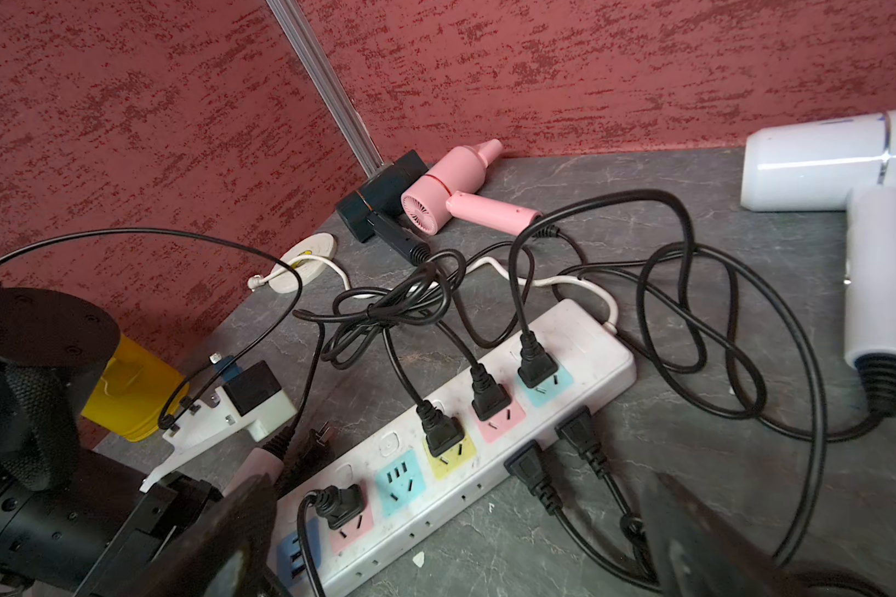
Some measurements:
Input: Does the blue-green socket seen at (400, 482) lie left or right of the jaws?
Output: left
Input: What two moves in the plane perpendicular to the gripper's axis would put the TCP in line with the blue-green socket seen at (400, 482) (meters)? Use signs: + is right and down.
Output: (-0.043, 0.147)
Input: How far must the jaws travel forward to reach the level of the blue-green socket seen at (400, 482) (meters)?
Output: 0.116
